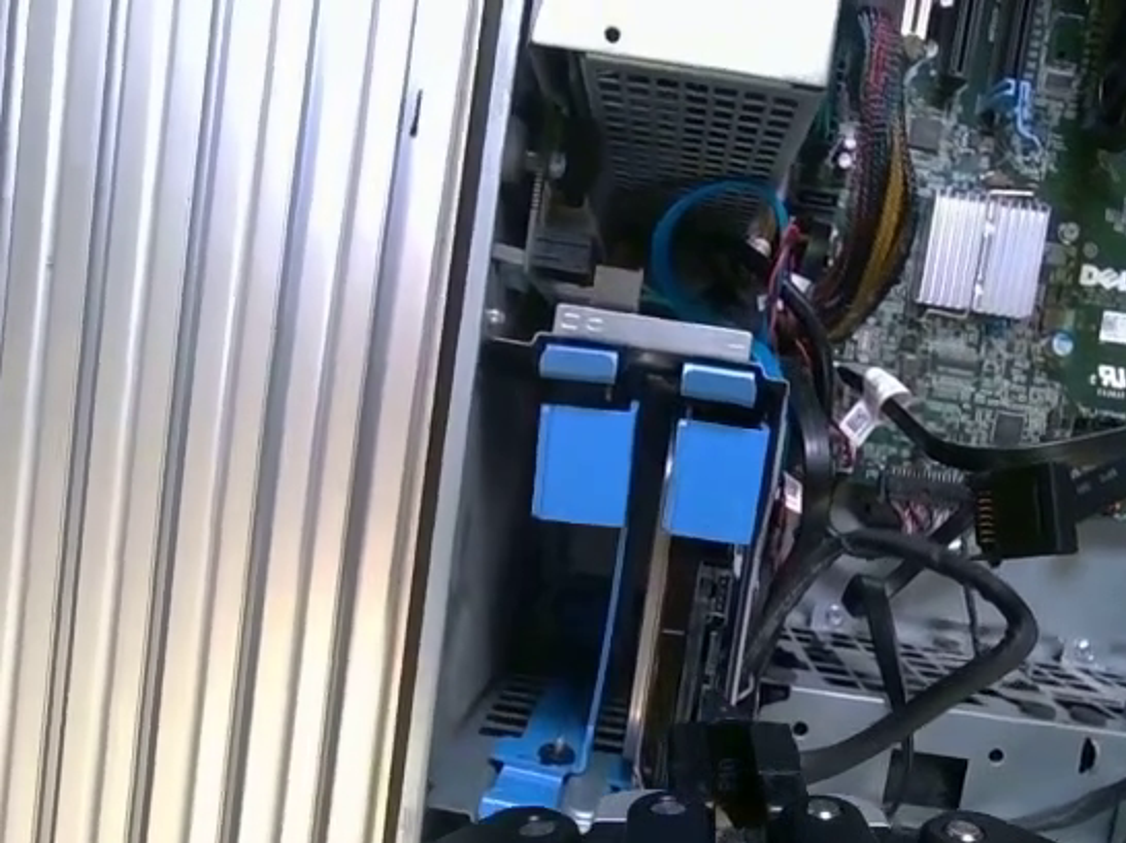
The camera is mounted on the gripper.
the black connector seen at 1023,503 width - 1.5 centimetres
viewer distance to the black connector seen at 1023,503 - 12.2 centimetres
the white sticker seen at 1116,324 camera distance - 31.2 centimetres
